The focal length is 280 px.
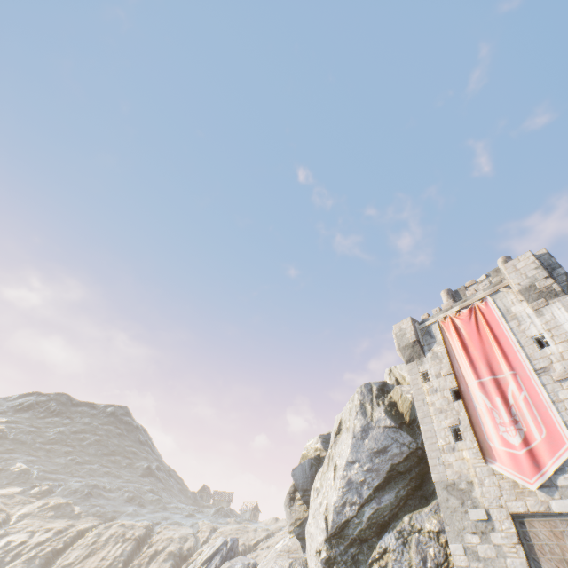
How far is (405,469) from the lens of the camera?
17.2 meters

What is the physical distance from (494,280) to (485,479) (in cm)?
1472

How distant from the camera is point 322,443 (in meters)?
26.2

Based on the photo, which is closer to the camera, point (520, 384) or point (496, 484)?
point (496, 484)

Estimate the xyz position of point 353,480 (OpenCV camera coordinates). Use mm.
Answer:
(4370, 12330, 17812)

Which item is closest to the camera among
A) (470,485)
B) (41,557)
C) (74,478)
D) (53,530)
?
(470,485)

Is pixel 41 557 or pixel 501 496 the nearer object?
pixel 501 496

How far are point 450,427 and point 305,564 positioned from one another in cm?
1619

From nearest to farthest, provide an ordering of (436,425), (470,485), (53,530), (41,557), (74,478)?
(470,485) → (436,425) → (41,557) → (53,530) → (74,478)

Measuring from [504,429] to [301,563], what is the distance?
18.8 meters

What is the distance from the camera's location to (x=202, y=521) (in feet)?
191

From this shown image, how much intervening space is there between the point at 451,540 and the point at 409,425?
6417mm

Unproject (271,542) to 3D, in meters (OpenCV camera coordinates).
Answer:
(-2.03, 40.91, 44.91)

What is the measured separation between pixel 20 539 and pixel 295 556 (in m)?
43.8

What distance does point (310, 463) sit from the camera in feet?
84.4

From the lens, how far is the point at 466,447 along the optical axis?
13.8 meters

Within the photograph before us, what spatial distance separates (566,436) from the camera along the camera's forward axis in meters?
11.1

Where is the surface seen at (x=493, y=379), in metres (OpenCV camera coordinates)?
(10.32, 4.69, 13.96)

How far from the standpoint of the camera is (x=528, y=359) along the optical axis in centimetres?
1334

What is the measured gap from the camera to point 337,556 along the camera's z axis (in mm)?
16172

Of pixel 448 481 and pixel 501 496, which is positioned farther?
pixel 448 481

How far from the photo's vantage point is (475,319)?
16125mm

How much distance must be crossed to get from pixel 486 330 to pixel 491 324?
405 mm
